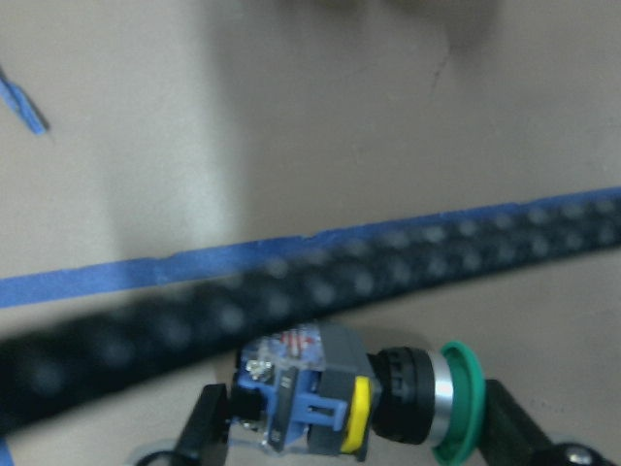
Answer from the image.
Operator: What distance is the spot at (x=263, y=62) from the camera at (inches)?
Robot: Roughly 5.4 inches.
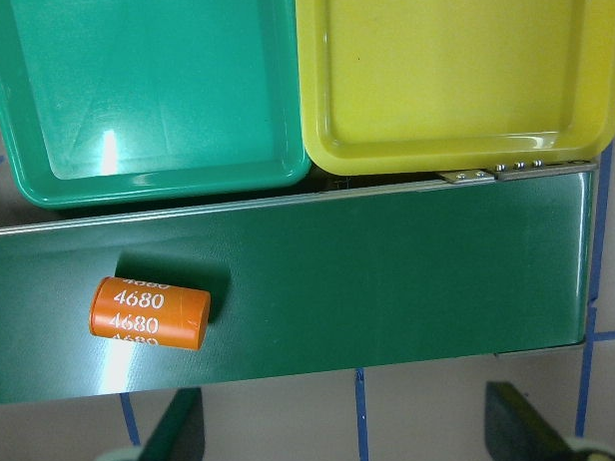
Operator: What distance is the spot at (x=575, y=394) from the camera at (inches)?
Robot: Roughly 19.6 inches.
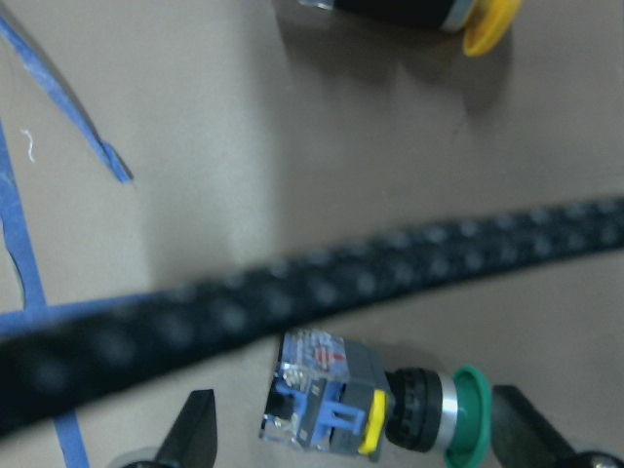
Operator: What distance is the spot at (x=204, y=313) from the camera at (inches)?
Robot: Roughly 7.0 inches.
